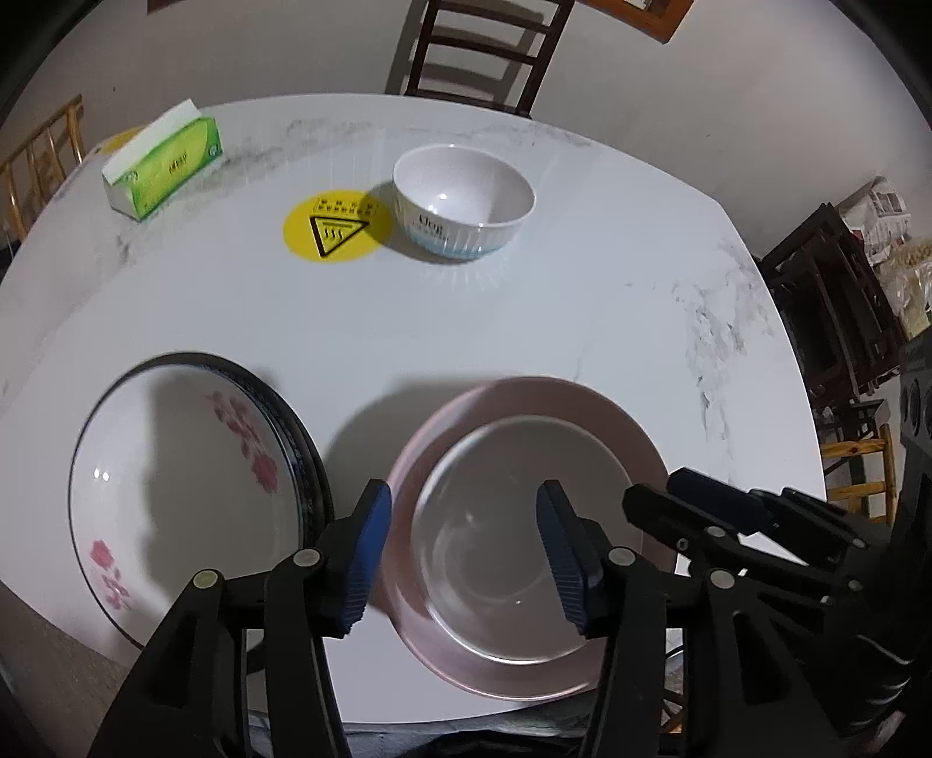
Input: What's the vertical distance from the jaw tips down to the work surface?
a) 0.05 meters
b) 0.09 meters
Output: b) 0.09 meters
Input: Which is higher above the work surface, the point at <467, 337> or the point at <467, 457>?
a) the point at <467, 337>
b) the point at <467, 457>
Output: b) the point at <467, 457>
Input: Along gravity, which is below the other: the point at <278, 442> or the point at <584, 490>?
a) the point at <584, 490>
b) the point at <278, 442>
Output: b) the point at <278, 442>
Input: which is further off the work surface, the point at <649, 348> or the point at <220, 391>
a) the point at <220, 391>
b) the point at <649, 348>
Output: a) the point at <220, 391>
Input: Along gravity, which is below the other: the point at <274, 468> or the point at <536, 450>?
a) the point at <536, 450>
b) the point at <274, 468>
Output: b) the point at <274, 468>
